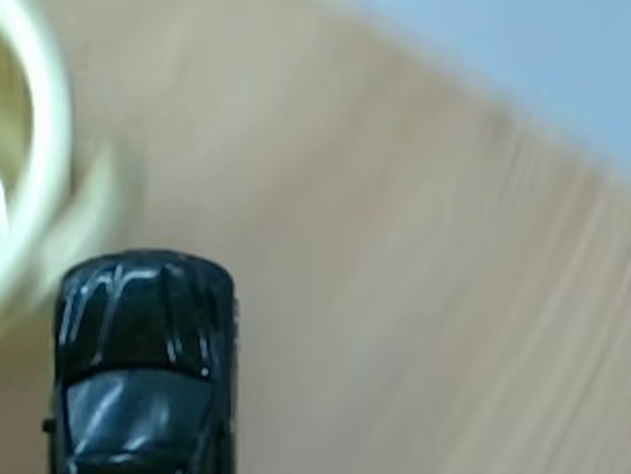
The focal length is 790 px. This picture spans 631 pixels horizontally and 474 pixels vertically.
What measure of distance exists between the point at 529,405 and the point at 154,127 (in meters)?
0.166

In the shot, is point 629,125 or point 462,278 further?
point 629,125

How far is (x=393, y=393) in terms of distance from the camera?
0.261 meters

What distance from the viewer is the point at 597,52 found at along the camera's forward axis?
30.1 centimetres

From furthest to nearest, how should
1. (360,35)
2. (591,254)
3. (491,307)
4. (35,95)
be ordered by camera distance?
(360,35), (591,254), (491,307), (35,95)

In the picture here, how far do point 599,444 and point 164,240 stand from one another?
0.531ft

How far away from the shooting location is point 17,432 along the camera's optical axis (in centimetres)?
22.6

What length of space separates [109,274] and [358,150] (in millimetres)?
203

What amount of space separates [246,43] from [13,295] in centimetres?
18.3

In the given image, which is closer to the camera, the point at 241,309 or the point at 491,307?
the point at 241,309

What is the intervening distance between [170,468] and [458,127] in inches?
9.67

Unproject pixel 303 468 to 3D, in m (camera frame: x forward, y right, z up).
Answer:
(0.241, -0.004, -0.072)

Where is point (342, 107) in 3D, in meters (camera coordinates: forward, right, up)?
(0.319, 0.010, 0.050)

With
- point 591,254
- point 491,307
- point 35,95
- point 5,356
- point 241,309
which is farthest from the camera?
point 591,254

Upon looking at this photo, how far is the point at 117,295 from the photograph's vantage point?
4.52 inches

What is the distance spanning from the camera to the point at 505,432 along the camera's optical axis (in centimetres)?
26.3

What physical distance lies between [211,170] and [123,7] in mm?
85

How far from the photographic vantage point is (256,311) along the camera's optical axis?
26.5 centimetres

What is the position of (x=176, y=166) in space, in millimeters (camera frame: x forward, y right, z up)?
(288, -51, 25)

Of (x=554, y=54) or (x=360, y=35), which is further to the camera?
(x=360, y=35)

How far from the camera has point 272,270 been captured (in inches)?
10.82

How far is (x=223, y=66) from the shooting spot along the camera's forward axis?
317mm

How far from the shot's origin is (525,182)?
1.050ft
